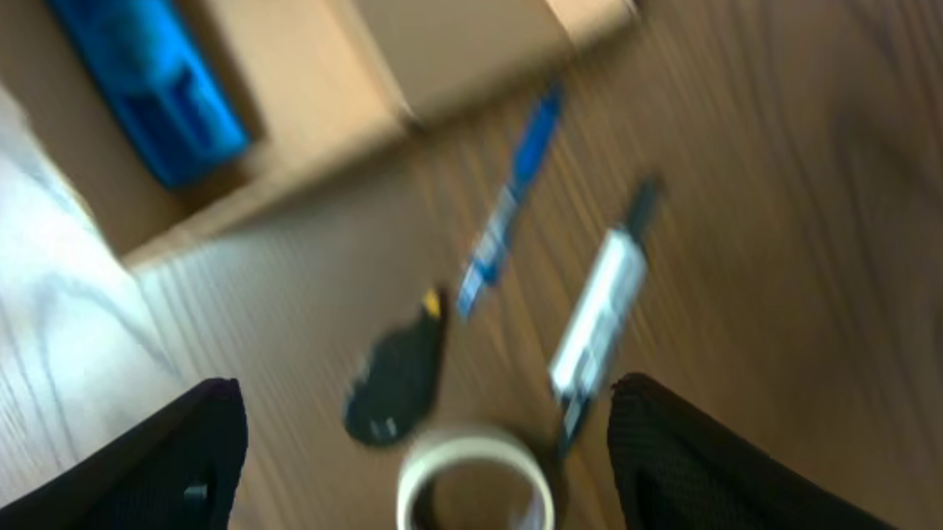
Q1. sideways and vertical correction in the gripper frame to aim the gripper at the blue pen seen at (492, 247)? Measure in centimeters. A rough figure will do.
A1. right by 4 and down by 9

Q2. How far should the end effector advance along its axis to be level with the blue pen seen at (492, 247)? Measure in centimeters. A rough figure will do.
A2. 23

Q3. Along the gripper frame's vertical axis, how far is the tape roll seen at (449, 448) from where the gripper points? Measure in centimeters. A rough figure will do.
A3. down by 19

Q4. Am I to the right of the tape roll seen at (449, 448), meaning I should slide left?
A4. no

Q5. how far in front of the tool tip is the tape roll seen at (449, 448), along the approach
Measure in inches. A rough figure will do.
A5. 7

